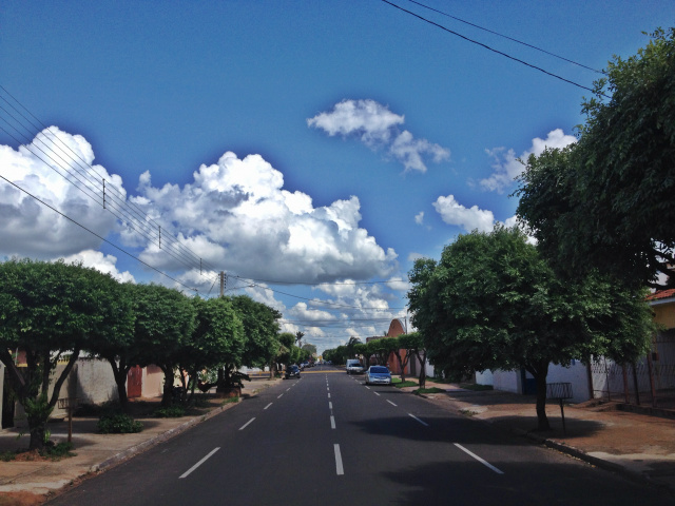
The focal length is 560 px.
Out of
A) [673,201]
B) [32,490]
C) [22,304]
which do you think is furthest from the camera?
[22,304]

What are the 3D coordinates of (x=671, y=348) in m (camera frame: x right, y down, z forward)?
(12.18, 3.48, 20.27)

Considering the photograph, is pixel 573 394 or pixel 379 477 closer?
pixel 379 477

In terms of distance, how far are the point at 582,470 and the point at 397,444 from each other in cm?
482

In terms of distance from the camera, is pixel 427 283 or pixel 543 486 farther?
pixel 427 283

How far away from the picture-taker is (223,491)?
933cm

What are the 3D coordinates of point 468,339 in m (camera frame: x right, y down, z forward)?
(3.49, 2.31, 14.75)

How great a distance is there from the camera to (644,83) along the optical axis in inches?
252

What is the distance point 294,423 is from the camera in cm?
1962

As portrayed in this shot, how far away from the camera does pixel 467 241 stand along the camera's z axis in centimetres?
1689

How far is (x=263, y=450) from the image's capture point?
13719mm

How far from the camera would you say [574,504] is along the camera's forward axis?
26.8 ft

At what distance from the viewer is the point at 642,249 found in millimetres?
7977

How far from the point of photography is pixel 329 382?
53.4 meters

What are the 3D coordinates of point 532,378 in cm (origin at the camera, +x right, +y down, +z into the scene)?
(1003, 649, 2862)

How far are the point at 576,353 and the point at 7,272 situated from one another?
43.9 feet

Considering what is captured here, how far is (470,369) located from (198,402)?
17.2 metres

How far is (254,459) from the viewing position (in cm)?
1252

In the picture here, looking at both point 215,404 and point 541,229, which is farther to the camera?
point 215,404

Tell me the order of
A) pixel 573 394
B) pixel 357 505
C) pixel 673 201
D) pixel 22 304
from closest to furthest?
1. pixel 673 201
2. pixel 357 505
3. pixel 22 304
4. pixel 573 394

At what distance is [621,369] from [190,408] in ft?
60.5

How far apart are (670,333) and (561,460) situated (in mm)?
11622

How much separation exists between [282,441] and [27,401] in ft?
20.9
